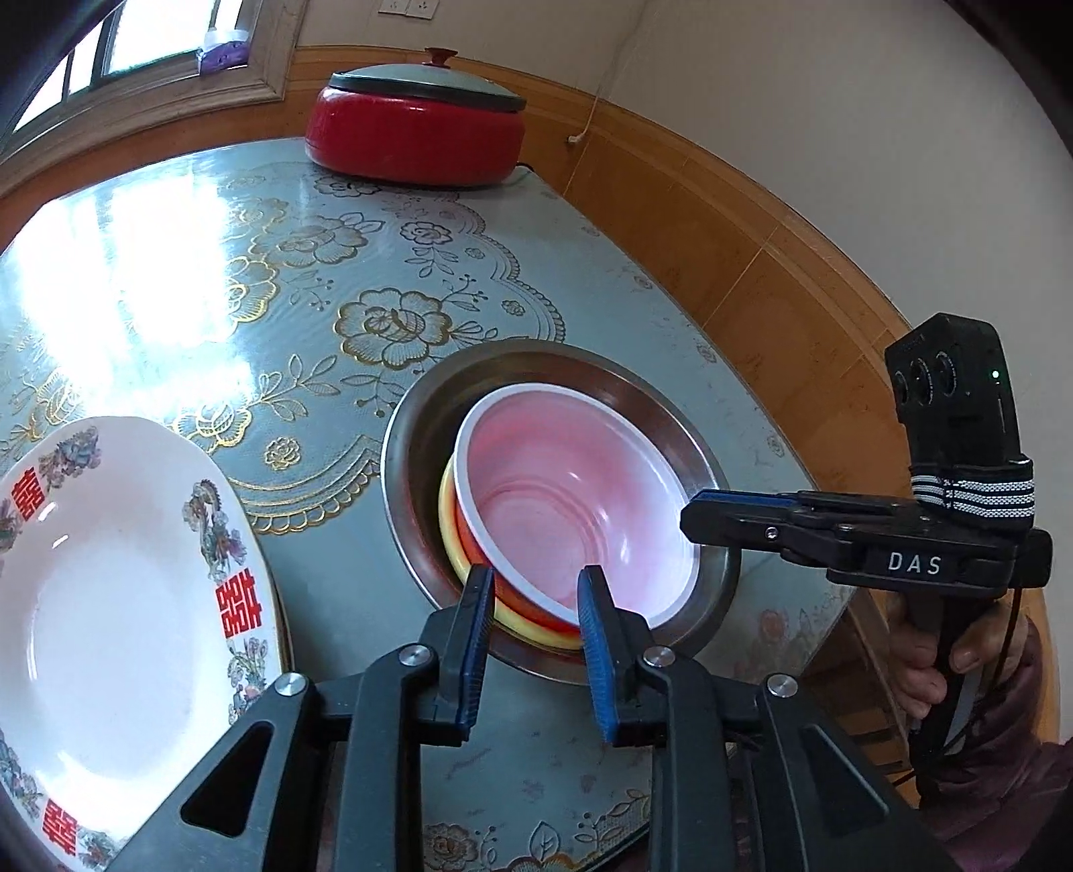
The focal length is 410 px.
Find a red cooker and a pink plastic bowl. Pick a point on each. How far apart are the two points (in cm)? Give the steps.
Red cooker: pixel (430, 122), depth ~ 35.2 cm
Pink plastic bowl: pixel (560, 485), depth ~ 20.1 cm
Difference across the image ~ 44.5 cm
Depth difference = 35.2 - 20.1 = 15.1 cm
Distance = sqrt(difference across the image**2 + depth difference**2) = sqrt(44.5**2 + 15.1**2) = 47.0 cm
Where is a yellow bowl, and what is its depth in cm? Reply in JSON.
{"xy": [523, 628], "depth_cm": 13.4}
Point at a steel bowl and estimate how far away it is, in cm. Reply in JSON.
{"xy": [422, 428], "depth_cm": 16.8}
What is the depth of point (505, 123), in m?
0.402
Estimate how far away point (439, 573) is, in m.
0.133
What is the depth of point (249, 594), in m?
0.109
